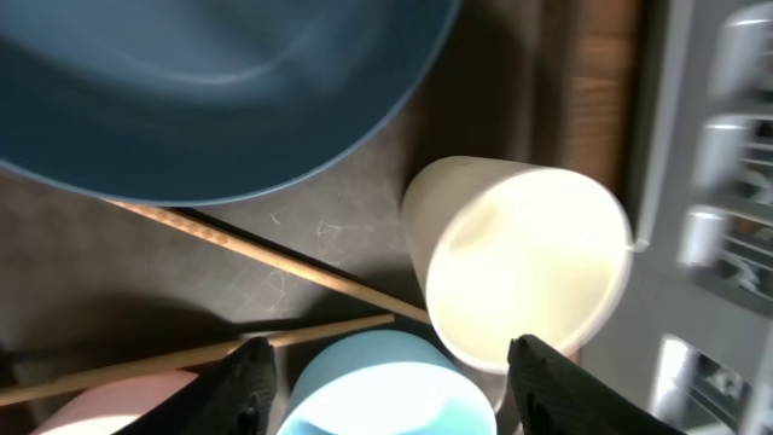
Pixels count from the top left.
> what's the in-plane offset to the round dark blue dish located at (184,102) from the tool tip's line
Left 0.088 meters / up 0.043 meters
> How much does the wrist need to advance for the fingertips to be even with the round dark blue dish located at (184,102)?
About 0.102 meters
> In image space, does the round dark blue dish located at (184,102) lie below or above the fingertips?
Above
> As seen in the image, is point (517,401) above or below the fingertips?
Below
